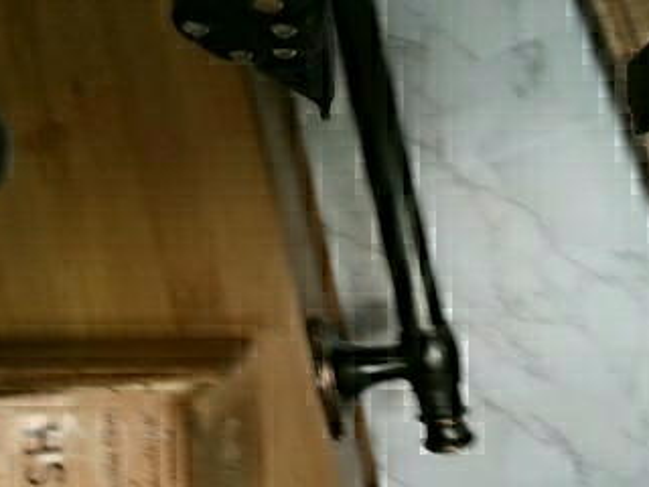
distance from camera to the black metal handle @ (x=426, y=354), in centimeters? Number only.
27.8
